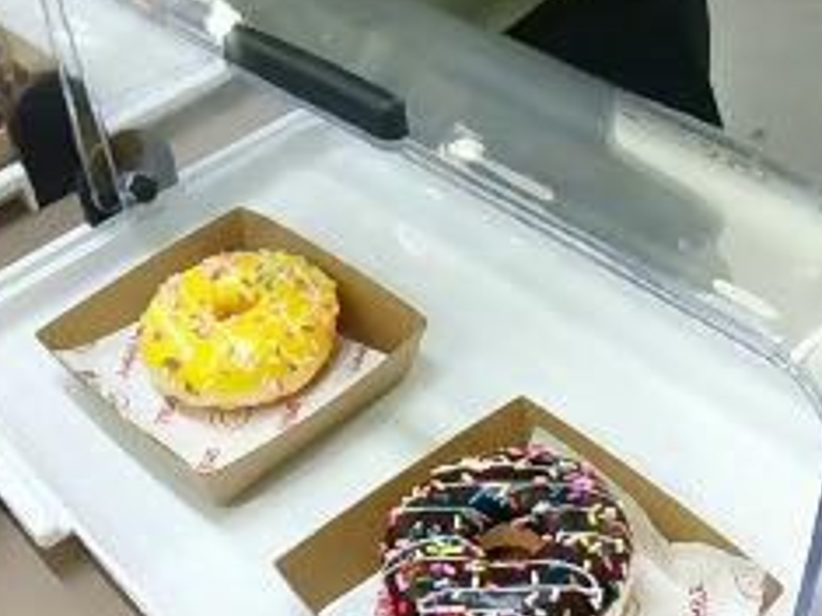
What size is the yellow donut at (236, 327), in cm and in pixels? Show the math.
Physical size ≈ 8.9 cm
Edge pixels: (141, 329), (334, 329)
Size in pixels = 334 - 141 = 193 px
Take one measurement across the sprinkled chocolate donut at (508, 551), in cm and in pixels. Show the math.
Physical size ≈ 9.1 cm
Edge pixels: (390, 612), (618, 505)
Size in pixels = sqrt((618 - 390)^2 + (612 - 505)^2) = 252 px
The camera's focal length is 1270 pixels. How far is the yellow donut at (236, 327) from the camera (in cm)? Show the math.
Distance = focal length * physical size / size in pixels = 1270 * 8.9 / 193 = 58.6 cm
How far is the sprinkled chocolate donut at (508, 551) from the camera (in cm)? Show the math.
Distance = focal length * physical size / size in pixels = 1270 * 9.1 / 252 = 45.9 cm
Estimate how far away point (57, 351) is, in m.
0.595
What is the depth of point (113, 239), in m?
0.665
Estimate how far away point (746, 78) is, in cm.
214.2
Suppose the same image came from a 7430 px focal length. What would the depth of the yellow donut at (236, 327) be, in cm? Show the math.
Distance = focal length * physical size / size in pixels = 7430 * 8.9 / 193 = 342.6 cm
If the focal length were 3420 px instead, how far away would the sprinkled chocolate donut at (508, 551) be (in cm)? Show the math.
Distance = focal length * physical size / size in pixels = 3420 * 9.1 / 252 = 123.5 cm
